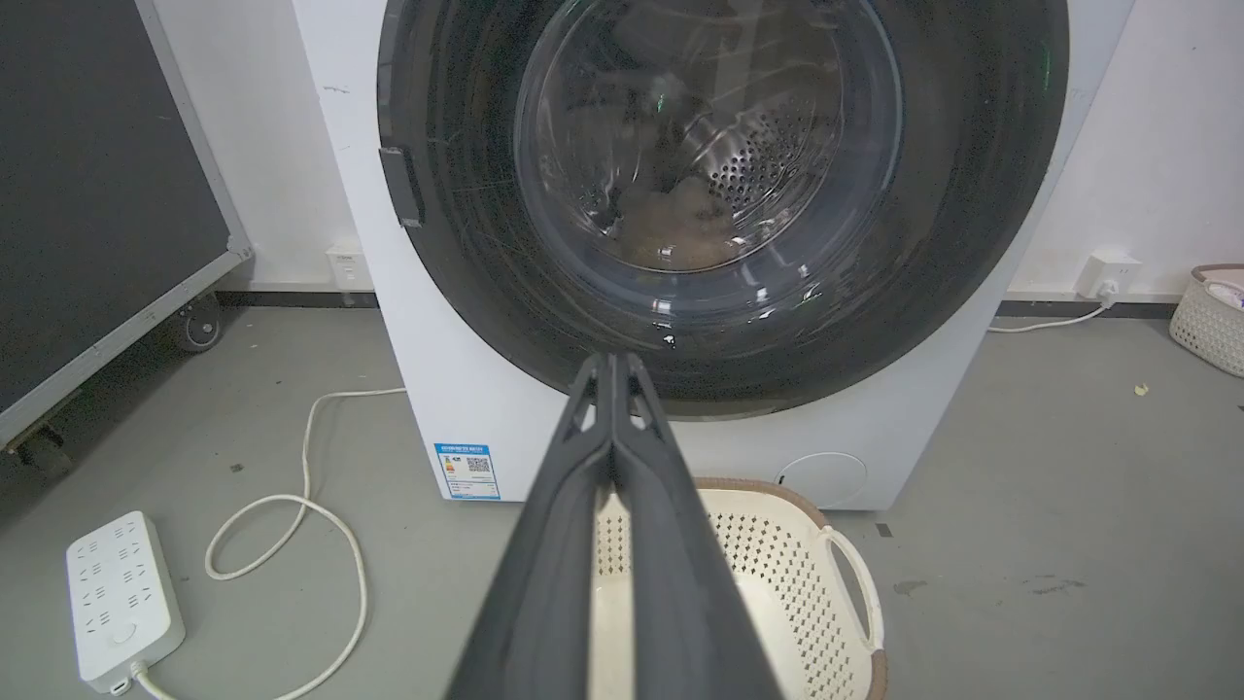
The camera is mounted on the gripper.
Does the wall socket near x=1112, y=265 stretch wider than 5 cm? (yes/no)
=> yes
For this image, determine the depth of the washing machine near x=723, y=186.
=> The camera's distance to the washing machine near x=723, y=186 comes out to 44.2 cm.
